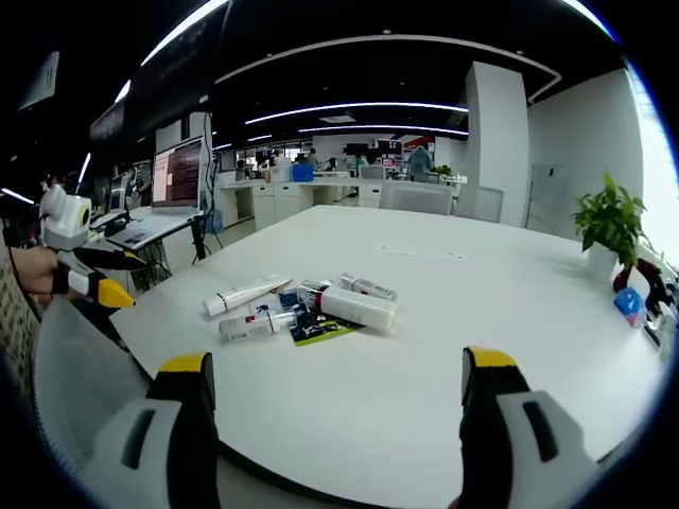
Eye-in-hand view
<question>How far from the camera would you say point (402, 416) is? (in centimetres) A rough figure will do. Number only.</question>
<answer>19</answer>
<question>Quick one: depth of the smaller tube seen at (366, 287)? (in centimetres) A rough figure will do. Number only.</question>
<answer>39</answer>
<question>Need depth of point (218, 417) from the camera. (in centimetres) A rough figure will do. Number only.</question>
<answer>17</answer>
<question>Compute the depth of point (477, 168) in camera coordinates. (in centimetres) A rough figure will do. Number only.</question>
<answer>209</answer>
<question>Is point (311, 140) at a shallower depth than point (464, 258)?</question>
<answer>No</answer>
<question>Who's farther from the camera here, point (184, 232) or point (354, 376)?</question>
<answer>point (184, 232)</answer>
